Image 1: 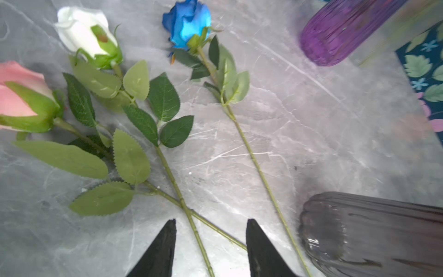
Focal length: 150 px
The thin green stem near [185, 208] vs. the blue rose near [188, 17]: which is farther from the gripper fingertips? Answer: blue rose
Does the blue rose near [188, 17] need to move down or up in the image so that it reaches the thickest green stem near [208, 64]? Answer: down
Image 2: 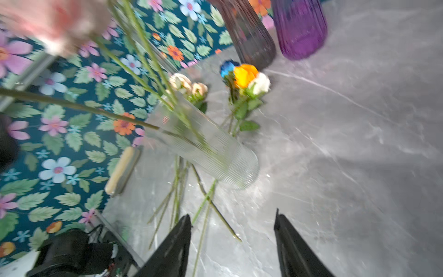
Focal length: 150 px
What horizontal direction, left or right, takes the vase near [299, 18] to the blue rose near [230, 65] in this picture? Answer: left
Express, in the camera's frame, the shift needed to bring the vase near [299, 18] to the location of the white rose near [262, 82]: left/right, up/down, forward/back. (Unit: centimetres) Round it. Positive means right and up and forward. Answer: [-6, -10, 6]
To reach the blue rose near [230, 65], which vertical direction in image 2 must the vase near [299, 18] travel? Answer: down
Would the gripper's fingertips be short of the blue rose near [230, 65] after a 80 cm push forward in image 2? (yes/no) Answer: no
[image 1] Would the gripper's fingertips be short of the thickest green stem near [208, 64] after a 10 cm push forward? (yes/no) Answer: yes
